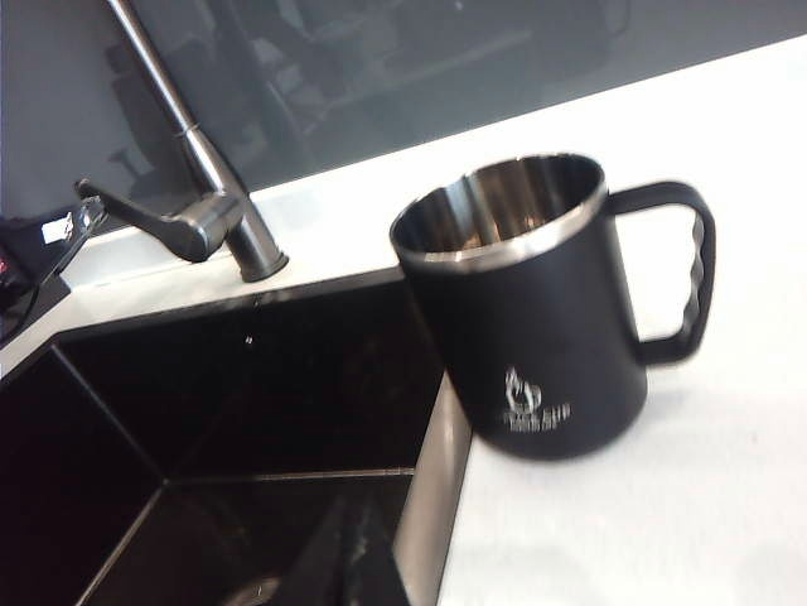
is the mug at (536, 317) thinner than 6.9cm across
no
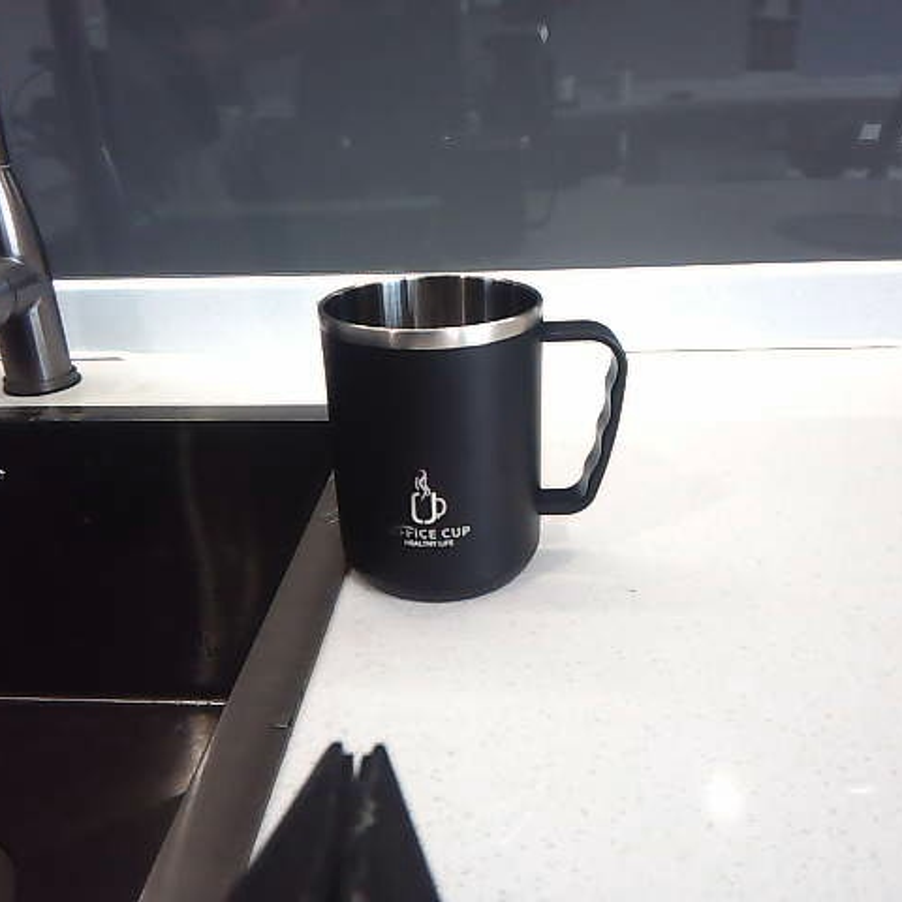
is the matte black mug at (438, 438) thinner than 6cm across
no
